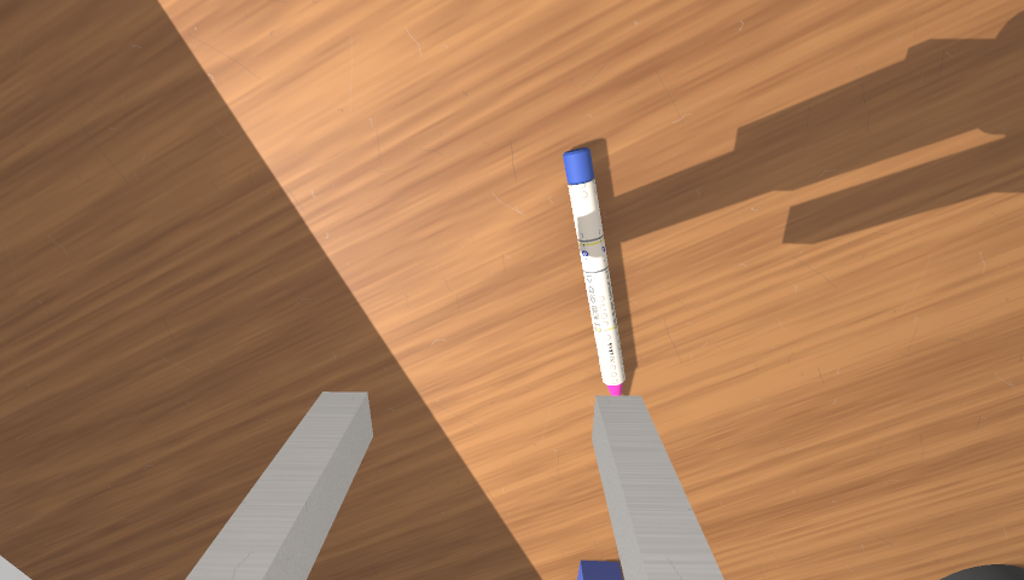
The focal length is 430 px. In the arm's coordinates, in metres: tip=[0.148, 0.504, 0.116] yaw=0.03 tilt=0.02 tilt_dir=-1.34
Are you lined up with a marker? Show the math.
Marker: pixel (594, 265)
Where the gripper would land: (496, 290)
Error right in the image ~ 0.048 m
Error up in the image ~ 0.019 m
Image right, in the arm's axes = (cos(yaw), sin(yaw)) = (cos(0.03), sin(0.03)) = (1.000, 0.030)
Image up, in the arm's axes = (-sin(yaw), cos(yaw)) = (-0.030, 1.000)
Move = error right * image right + error up * image up = 0.048 * (1.000, 0.030) + 0.019 * (-0.030, 1.000) = (0.047, 0.020) m
Target = tip + move = (0.148, 0.504) + (0.047, 0.020) = (0.195, 0.524) m
Distance to move = sqrt(0.047**2 + 0.020**2) = 0.051 m
Lined up (within 0.02 m)? 0.051 >= 0.02, so no
